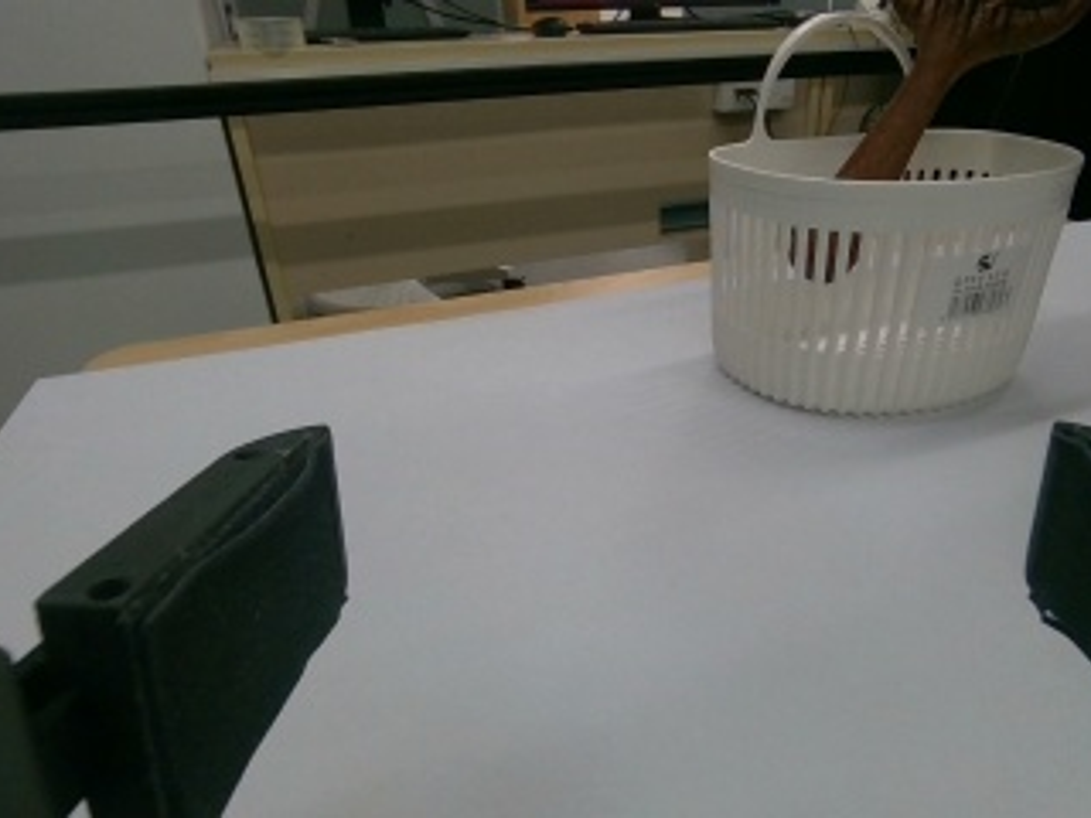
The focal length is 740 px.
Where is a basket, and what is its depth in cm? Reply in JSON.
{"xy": [884, 281], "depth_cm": 29.0}
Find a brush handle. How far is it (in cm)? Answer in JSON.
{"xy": [908, 117], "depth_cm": 33.5}
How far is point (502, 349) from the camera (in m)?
0.40
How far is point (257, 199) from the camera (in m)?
1.30
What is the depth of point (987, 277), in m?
0.29
